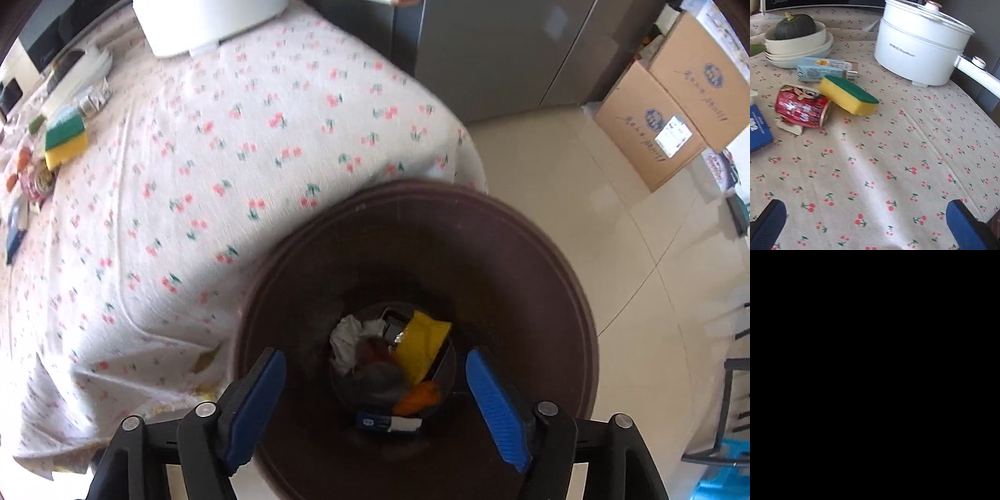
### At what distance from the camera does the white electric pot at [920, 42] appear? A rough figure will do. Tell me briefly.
Its depth is about 372 mm.

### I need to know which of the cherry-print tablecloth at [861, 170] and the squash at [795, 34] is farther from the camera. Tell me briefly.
My answer is the squash.

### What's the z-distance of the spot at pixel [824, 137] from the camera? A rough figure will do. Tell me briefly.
Its depth is about 289 mm.

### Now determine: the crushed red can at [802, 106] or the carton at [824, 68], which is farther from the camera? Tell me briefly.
The carton is further away.

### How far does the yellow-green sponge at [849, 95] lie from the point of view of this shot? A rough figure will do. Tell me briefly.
About 282 mm.

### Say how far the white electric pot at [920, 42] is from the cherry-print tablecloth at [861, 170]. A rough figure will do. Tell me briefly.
Estimated: 289 mm.

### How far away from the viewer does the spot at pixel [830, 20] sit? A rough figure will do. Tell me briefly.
It's about 490 mm away.

